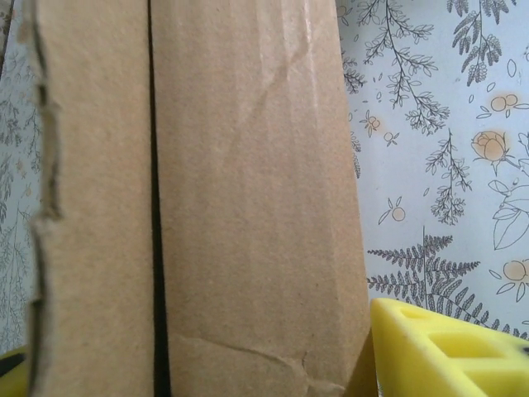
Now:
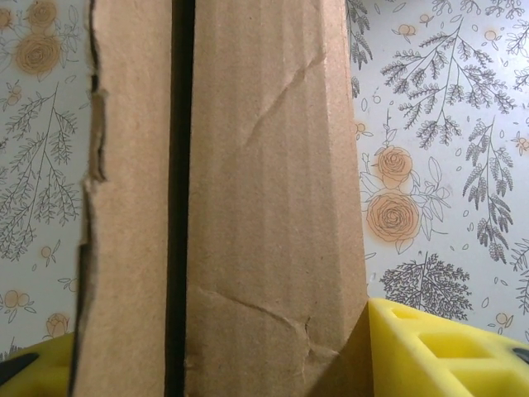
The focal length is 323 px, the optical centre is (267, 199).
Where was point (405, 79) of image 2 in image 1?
out of view
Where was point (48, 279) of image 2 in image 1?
hidden
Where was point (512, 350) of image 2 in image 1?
on the gripper
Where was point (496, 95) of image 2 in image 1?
out of view
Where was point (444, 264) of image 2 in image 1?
out of view
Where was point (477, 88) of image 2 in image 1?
out of view
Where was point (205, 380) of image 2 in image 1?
out of view
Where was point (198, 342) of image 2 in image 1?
moved
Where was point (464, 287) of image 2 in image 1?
out of view
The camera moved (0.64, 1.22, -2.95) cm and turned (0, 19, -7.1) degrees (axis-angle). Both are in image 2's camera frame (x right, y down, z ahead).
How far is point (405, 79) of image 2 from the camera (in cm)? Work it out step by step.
Match in image 1: out of view, so can't triangulate
Depth ≈ 26.2 cm
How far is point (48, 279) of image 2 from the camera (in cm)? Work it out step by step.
Match in image 1: hidden, so can't triangulate
Depth ≈ 25.0 cm
